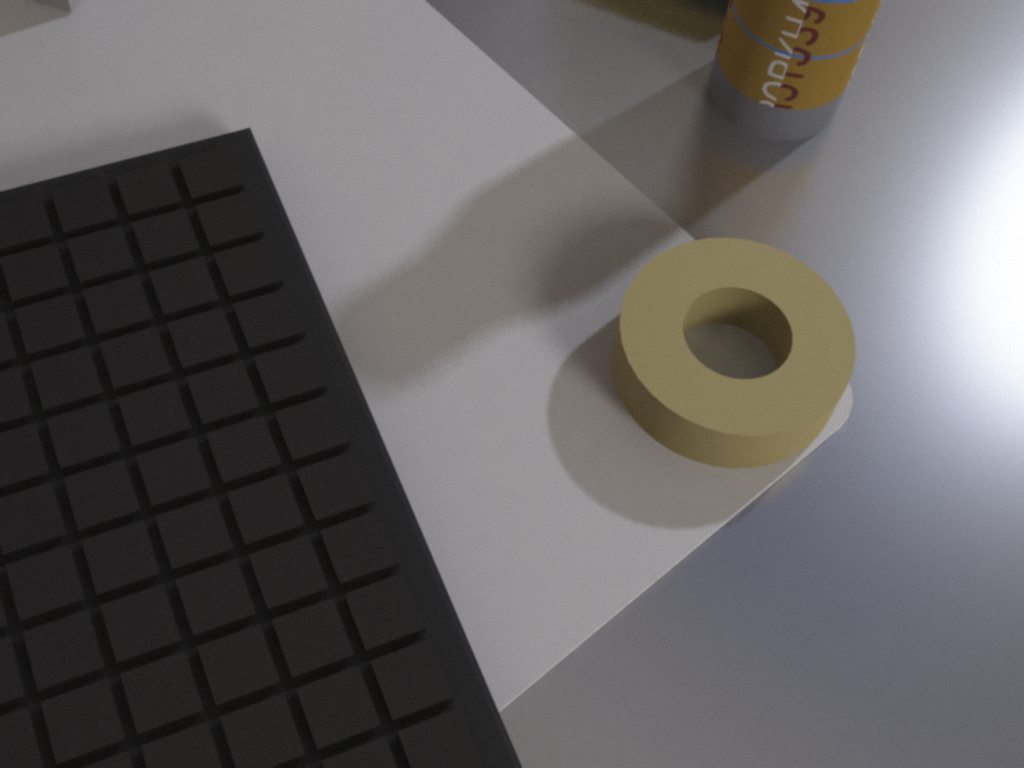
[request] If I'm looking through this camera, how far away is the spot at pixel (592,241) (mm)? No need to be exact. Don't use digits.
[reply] Four hundred thirty-two millimetres.
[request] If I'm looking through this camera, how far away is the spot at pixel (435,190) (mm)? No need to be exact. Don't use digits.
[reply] Four hundred thirty-eight millimetres.
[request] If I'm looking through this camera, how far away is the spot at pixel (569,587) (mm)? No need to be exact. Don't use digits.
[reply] Three hundred sixty-nine millimetres.
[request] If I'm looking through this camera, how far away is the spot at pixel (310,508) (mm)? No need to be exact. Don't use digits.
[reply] Three hundred fifty-nine millimetres.
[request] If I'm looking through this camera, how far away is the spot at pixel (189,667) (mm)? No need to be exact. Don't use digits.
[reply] Three hundred thirty-two millimetres.
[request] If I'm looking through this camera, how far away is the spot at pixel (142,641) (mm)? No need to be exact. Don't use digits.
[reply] Three hundred thirty-five millimetres.
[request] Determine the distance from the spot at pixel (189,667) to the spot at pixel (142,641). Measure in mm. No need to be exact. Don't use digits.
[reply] Fourteen millimetres.
